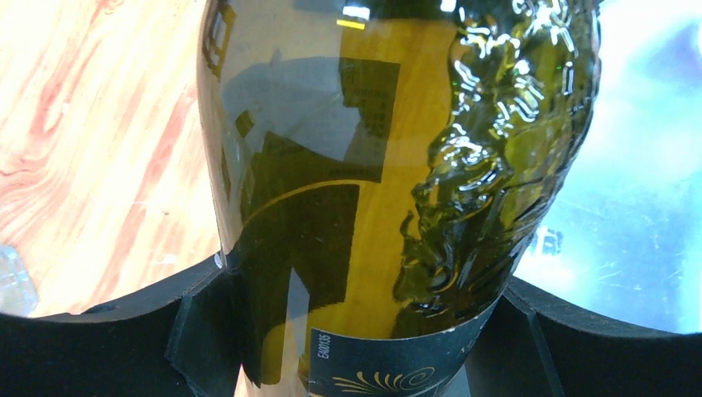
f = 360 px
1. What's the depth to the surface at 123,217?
31.3 cm
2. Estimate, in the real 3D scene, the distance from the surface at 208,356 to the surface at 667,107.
73.1 cm
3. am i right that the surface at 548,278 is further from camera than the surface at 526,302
yes
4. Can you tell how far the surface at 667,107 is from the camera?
55.9 cm
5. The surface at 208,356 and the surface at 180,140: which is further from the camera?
the surface at 180,140
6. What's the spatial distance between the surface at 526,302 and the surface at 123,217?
33.7 cm
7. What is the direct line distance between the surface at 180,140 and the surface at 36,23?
15.4 cm
